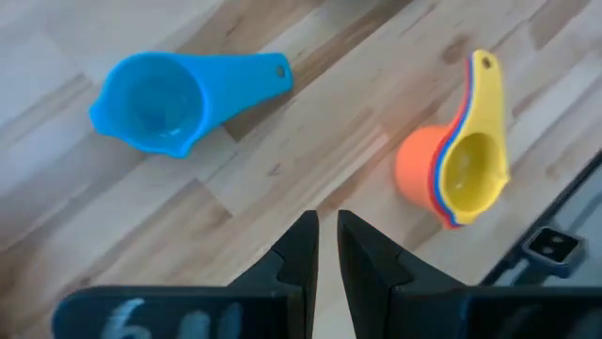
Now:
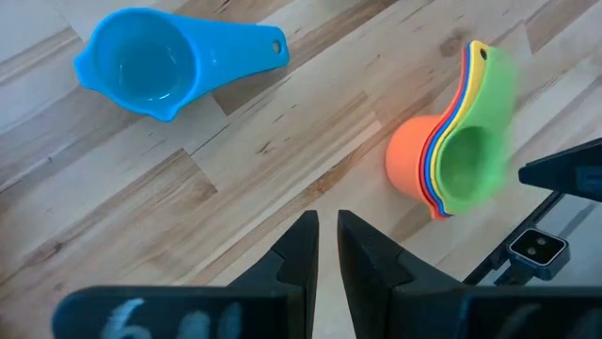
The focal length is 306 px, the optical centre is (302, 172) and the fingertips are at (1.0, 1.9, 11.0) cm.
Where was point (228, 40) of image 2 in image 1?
[233, 73]
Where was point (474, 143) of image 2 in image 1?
[478, 148]
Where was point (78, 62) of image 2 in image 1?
[92, 111]
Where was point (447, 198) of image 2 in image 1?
[456, 204]
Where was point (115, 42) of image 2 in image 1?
[126, 87]
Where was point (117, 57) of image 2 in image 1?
[128, 101]
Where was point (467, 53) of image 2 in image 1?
[470, 63]
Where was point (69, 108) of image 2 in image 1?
[86, 151]
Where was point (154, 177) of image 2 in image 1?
[170, 208]
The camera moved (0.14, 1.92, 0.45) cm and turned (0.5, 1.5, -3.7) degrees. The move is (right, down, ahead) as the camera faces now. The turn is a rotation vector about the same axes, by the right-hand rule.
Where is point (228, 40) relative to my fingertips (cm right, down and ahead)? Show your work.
Same point in image 1: (233, 73)
Lens distortion: small
Corrected for the turn = (233, 73) rotated by (-0.5, -1.5, 3.7) degrees = (231, 71)
Parallax in y = 71 − 40 = 31 px
Pixels from centre = 71 − 172 = -101 px
Depth = (focal length × move down − pixels from centre × move ahead) / parallax = (306 × 1.92 − (-101) × 0.45) / 31 = (587.52 − (-45.45)) / 31 = 632.97 / 31 = 20.4 cm
Right of the camera ≈ -5.1 cm
Down from the camera ≈ -8.9 cm
Offset = (right, down, depth) − fingertips = (-5.1, -8.9, 20.4) − (1.0, 1.9, 11.0) = (-6.1, -10.8, 9.4) cm
Would closing now pinch that exact spot? no
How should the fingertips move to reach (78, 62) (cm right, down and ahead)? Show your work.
Same point in image 1: (92, 111)
Lens distortion: small
Corrected for the turn = (92, 111) rotated by (-0.5, -1.5, 3.7) degrees = (85, 99)
Parallax in y = 99 − 62 = 37 px
Pixels from centre = 99 − 172 = -73 px
Depth = (focal length × move down − pixels from centre × move ahead) / parallax = (306 × 1.92 − (-73) × 0.45) / 37 = (587.52 − (-32.85)) / 37 = 620.37 / 37 = 16.8 cm
Right of the camera ≈ -12.5 cm
Down from the camera ≈ -6.1 cm
Offset = (right, down, depth) − fingertips = (-12.5, -6.1, 16.8) − (1.0, 1.9, 11.0) = (-13.5, -8.0, 5.8) cm
Would closing now pinch that exact spot? no
